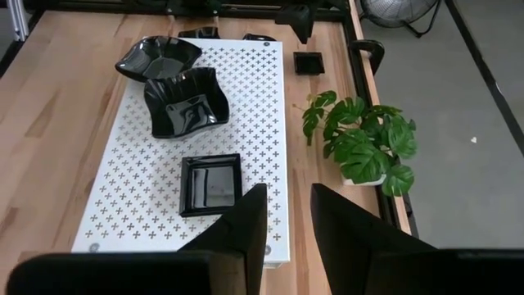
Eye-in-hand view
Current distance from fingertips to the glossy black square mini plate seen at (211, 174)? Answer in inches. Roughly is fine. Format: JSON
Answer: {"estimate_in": 7}
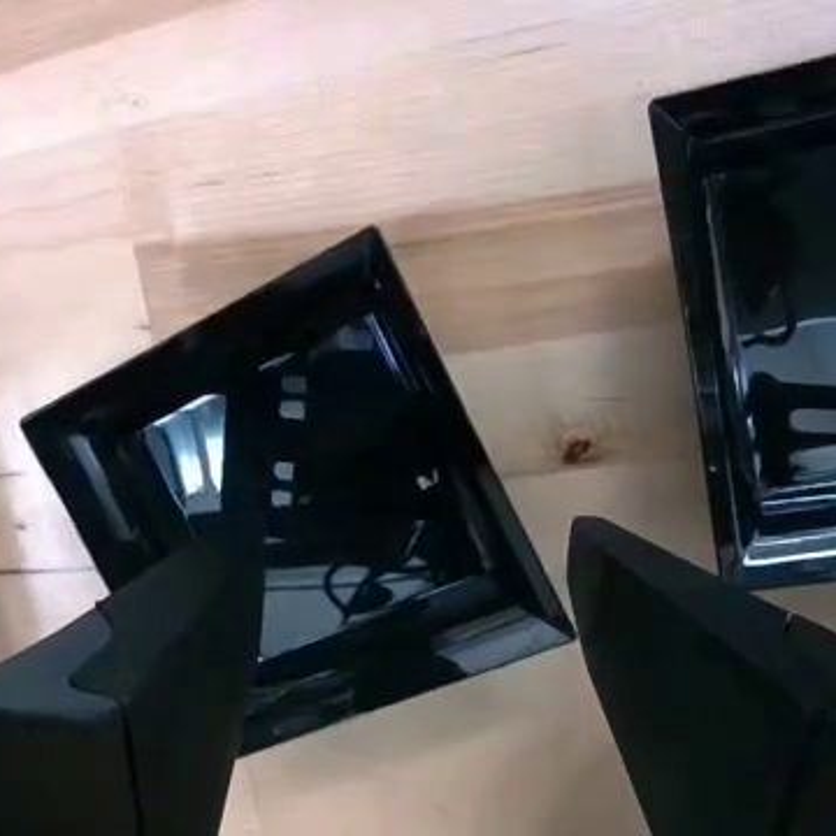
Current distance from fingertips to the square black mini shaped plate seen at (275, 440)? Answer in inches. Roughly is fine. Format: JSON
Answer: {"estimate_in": 1}
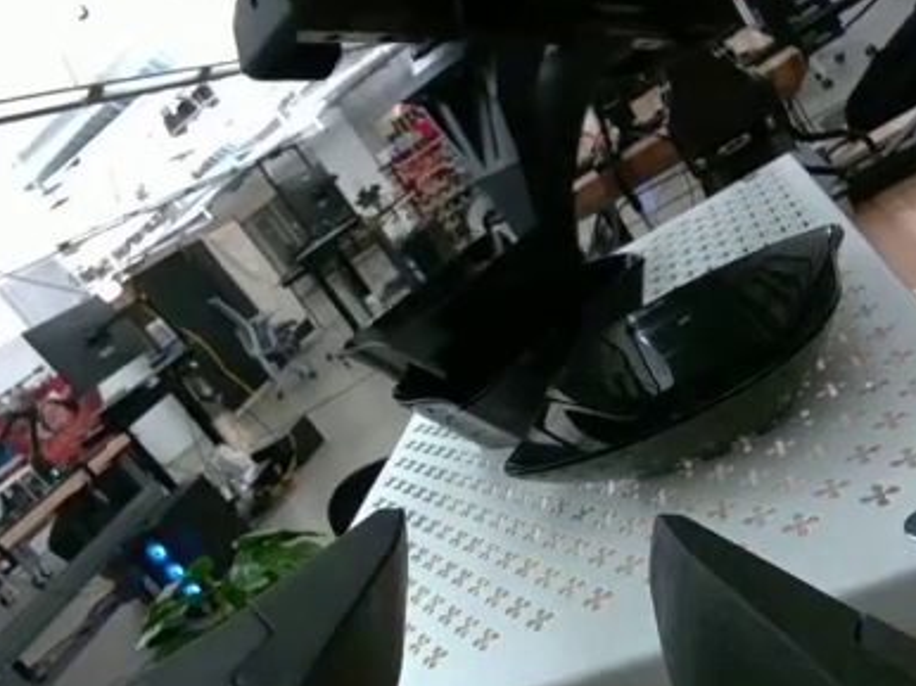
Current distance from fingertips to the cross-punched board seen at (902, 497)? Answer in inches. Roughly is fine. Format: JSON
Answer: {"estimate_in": 4}
